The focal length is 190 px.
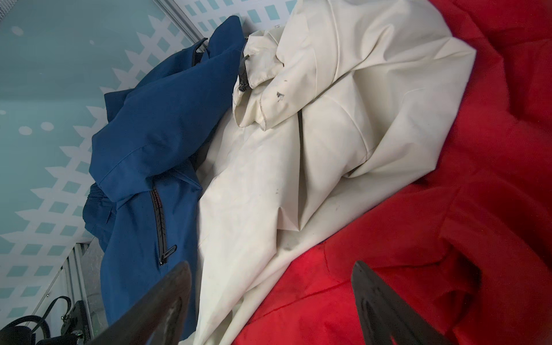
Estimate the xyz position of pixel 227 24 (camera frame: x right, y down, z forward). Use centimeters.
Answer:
(-10.5, -32.1, 46.8)

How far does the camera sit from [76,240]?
0.597m

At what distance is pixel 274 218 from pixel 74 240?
2.516 feet

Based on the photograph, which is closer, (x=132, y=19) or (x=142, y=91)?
(x=142, y=91)

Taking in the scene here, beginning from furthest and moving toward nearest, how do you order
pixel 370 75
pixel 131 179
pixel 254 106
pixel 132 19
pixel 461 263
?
pixel 132 19 > pixel 131 179 > pixel 254 106 > pixel 370 75 > pixel 461 263

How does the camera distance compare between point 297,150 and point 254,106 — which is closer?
point 297,150

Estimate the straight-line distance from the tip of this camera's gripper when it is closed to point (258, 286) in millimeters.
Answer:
125

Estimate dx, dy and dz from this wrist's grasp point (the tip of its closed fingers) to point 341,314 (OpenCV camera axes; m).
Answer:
(0.052, 0.052, 0.049)

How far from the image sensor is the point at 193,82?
0.326 meters

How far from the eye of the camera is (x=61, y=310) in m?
0.484

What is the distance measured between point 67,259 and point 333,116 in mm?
846

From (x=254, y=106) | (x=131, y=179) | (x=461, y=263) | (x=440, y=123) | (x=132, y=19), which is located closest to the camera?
(x=461, y=263)

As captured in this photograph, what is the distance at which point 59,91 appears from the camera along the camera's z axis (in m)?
0.483

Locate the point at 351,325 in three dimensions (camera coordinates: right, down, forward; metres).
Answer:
(0.058, 0.108, 0.141)

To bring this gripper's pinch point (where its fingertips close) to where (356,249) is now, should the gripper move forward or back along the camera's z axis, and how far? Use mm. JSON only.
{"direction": "forward", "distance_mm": 50}

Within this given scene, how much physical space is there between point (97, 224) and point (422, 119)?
0.632m

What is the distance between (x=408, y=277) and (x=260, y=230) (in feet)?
0.351

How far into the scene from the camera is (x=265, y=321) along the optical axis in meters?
0.184

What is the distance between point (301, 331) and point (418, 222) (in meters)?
0.119

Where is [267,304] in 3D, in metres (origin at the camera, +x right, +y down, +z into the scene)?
(-0.003, 0.126, 0.189)

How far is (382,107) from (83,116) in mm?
714

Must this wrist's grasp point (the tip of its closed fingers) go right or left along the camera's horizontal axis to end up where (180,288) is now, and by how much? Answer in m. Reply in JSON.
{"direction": "left", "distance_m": 0.042}

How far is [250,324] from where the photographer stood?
19.7cm

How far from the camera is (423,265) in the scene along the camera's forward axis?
4.66 inches

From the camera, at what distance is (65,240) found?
57.7 centimetres

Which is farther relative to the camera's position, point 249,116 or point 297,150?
point 249,116

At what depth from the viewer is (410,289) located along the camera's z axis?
0.118m
